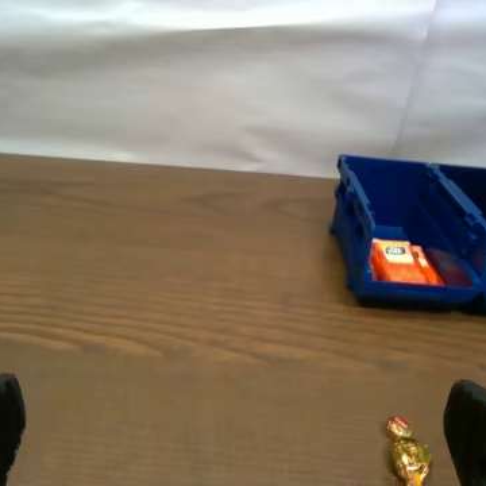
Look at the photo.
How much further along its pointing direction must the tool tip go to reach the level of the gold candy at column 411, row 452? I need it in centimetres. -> about 10.7 cm
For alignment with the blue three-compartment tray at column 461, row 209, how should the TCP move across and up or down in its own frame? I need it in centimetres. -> 18.9 cm to the right, then 7.1 cm down
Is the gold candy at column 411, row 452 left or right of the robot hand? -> right
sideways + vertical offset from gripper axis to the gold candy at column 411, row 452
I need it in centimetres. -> 10.0 cm to the right, then 14.6 cm down
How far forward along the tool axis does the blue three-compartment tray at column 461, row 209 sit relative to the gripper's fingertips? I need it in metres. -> about 0.301 m
